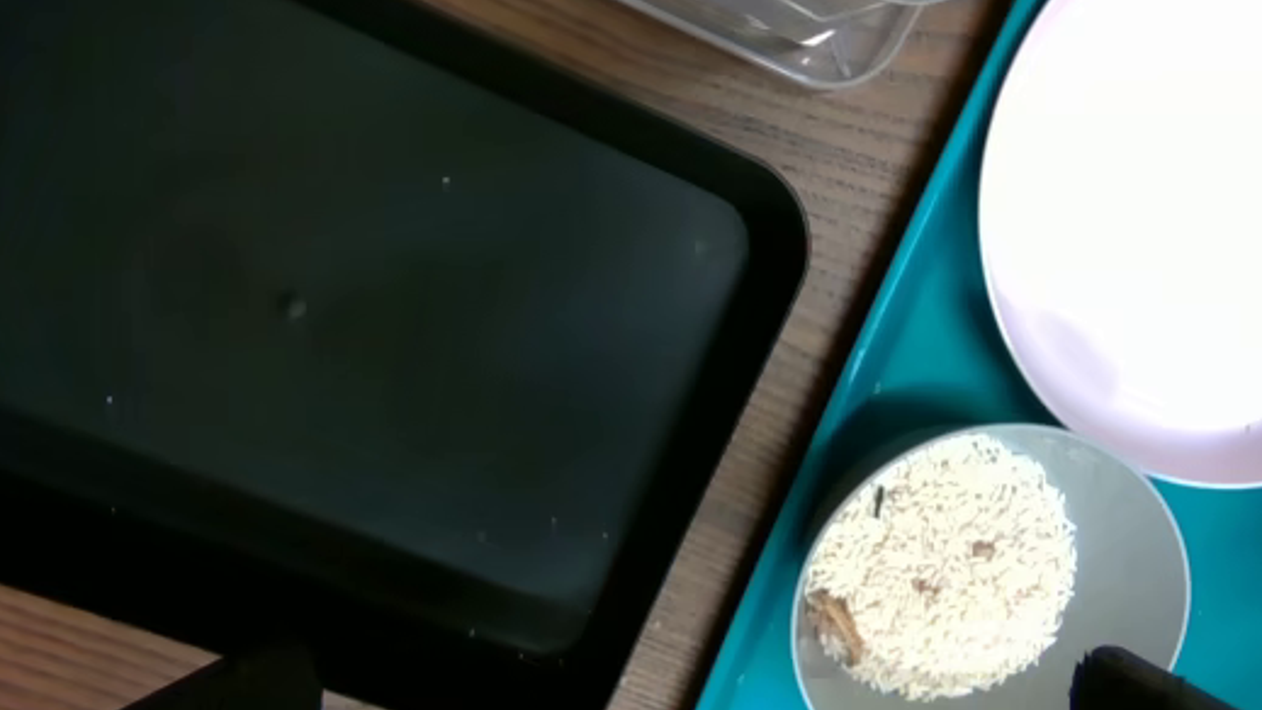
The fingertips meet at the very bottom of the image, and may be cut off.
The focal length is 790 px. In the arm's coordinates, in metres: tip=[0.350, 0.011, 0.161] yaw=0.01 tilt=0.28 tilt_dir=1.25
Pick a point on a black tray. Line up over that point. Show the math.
Black tray: at (76, 516)
Where the gripper would land: (647, 408)
Offset right in the picture ≈ -0.180 m
Offset up in the picture ≈ -0.033 m
Picture right, in the arm's axes = (cos(yaw), sin(yaw)) = (cos(0.01), sin(0.01)) = (1.000, 0.010)
Picture up, in the arm's axes = (-sin(yaw), cos(yaw)) = (-0.010, 1.000)
Move = offset right × picture right + offset up × picture up = -0.180 × (1.000, 0.010) + (-0.033) × (-0.010, 1.000) = (-0.180, -0.035) m
Goal = tip + move = (0.350, 0.011) + (-0.180, -0.035) = (0.170, -0.024) m
Distance to move = √((-0.180)² + (-0.035)²) = 0.183 m
Lined up already (within 0.02 m)? 0.183 ≥ 0.02, so no
